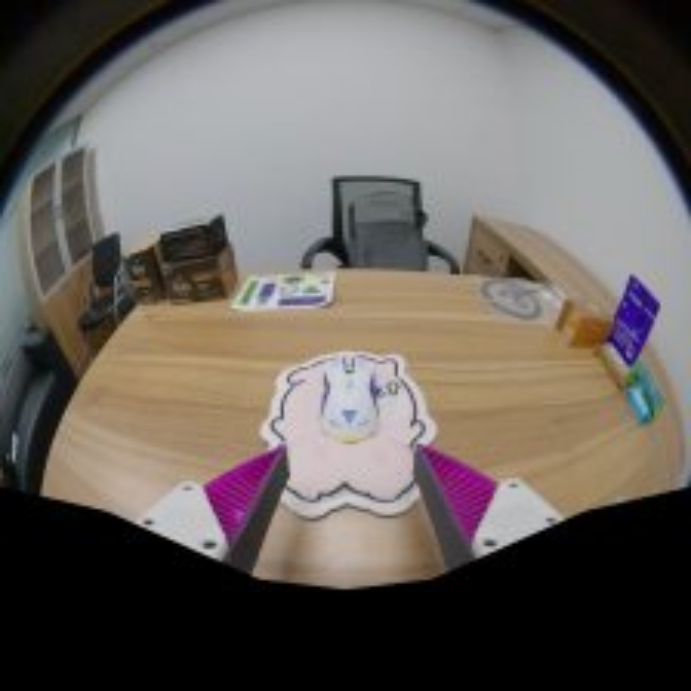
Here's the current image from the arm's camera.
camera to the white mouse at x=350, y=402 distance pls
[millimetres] 282
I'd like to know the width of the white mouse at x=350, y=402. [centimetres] 5.4
